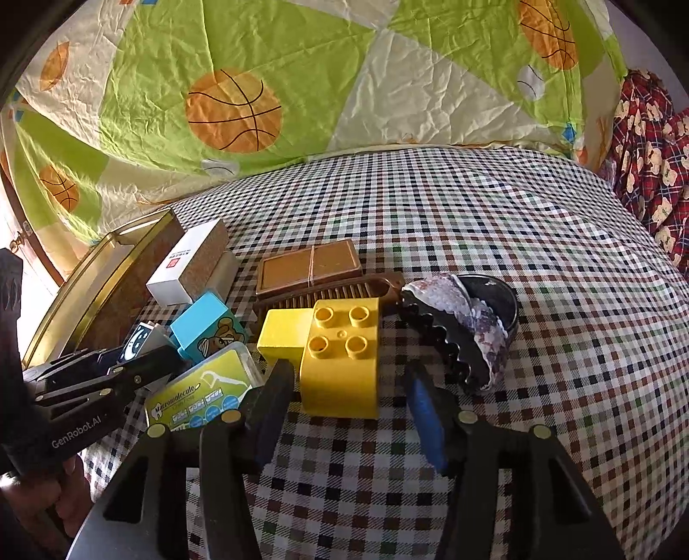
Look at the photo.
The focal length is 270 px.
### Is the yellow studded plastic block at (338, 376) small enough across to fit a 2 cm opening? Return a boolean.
false

